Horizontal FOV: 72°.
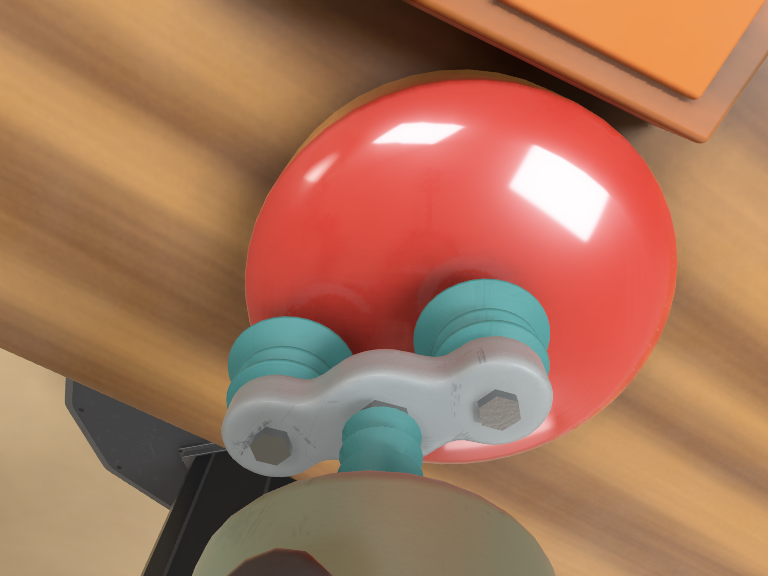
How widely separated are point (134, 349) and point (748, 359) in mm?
220

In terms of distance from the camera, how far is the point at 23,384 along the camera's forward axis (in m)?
1.175

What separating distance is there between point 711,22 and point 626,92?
20 mm

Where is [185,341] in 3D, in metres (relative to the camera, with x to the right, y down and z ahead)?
(-0.071, 0.019, 0.190)

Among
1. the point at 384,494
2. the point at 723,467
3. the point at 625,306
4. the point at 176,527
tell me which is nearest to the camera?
the point at 384,494

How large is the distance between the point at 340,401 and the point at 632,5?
4.07 inches

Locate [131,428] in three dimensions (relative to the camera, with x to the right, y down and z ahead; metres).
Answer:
(-0.424, 0.236, 0.895)

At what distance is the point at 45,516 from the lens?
1366mm

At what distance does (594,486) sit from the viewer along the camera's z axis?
22.0 centimetres

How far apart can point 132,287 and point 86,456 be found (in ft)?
4.325

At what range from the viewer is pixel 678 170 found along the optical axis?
0.525 feet

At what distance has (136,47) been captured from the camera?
5.76 inches

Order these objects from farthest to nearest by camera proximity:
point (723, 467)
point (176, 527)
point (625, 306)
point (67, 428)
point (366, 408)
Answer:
point (67, 428) → point (176, 527) → point (723, 467) → point (625, 306) → point (366, 408)

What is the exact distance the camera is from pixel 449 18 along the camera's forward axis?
0.387 feet

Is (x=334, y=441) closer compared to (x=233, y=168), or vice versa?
(x=334, y=441)

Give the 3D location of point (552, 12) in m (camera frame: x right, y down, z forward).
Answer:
(0.036, -0.059, 0.114)

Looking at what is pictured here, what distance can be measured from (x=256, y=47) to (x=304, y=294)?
7.0 cm

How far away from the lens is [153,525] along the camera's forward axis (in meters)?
1.377

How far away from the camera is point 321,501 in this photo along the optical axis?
0.062 m

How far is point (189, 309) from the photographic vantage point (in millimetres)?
184

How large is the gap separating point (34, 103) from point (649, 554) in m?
0.291

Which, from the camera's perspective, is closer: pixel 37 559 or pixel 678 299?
pixel 678 299
